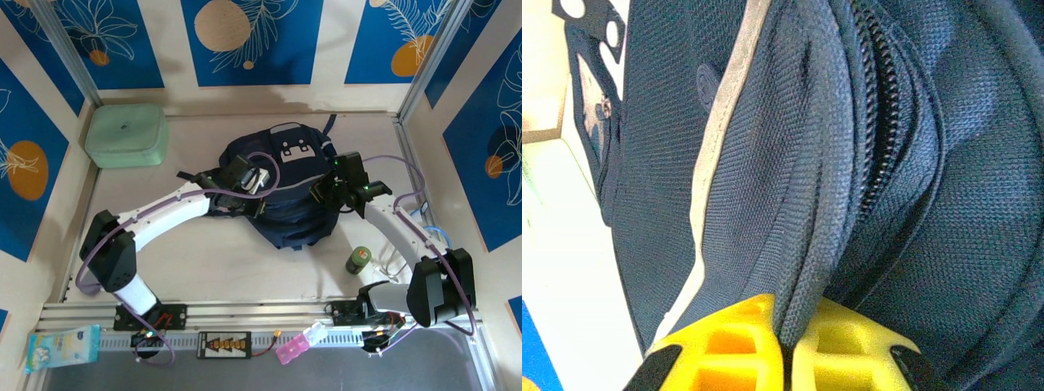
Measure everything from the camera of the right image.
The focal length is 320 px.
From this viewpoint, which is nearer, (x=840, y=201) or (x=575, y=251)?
(x=840, y=201)

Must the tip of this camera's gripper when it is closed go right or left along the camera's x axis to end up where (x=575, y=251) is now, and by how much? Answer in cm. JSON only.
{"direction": "left", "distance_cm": 35.5}

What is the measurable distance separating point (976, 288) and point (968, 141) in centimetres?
4.0

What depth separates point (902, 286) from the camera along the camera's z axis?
0.306 feet

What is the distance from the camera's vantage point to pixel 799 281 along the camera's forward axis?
7.2 cm

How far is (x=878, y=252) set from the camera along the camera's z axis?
0.09 meters

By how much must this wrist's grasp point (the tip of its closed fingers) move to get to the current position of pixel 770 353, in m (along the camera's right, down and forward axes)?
(-0.004, -0.004, -0.033)

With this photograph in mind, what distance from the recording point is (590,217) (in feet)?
1.82

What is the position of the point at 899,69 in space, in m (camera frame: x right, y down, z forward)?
(0.027, -0.028, 0.072)

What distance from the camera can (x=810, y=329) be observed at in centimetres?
6.9

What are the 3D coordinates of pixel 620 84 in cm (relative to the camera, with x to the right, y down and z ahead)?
(-9.7, -6.7, 19.2)

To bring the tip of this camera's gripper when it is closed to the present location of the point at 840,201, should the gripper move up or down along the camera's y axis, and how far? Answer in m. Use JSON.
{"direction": "up", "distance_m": 0.033}

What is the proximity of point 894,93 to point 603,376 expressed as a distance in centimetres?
83.4

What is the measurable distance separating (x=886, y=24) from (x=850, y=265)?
0.06 m

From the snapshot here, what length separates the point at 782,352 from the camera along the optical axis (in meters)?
0.07

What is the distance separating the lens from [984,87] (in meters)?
0.07

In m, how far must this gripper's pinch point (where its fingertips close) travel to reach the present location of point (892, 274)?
0.03

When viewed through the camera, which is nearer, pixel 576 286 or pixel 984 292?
pixel 984 292

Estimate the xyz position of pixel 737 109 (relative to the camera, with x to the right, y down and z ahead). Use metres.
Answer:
(-0.013, -0.026, 0.097)

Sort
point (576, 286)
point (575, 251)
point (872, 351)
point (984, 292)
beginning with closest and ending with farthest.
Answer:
1. point (872, 351)
2. point (984, 292)
3. point (575, 251)
4. point (576, 286)

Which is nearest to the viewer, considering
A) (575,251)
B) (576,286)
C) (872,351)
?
(872,351)

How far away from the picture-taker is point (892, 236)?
8.9cm

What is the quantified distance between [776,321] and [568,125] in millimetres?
645

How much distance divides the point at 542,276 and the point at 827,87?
0.76 m

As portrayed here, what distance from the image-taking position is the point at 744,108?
0.09 metres

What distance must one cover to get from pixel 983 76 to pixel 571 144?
678 millimetres

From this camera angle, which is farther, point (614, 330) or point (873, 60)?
point (614, 330)
